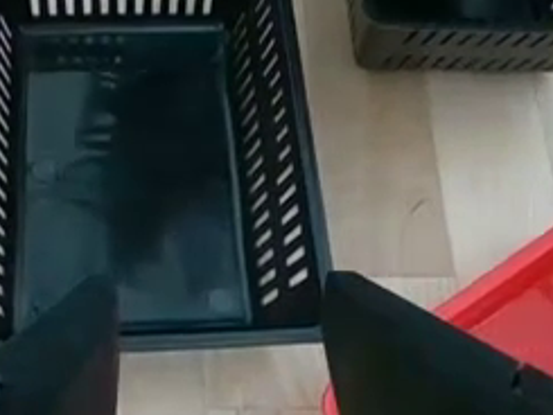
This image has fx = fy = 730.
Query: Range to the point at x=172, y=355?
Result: About 24.7 cm
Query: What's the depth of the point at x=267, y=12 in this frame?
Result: About 25.6 cm
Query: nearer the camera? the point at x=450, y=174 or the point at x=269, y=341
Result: The point at x=269, y=341
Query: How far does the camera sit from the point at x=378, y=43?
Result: About 27.8 cm
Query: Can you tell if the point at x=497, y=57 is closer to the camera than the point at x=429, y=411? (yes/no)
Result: No
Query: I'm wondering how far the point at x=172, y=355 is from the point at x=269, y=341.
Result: About 5.5 cm
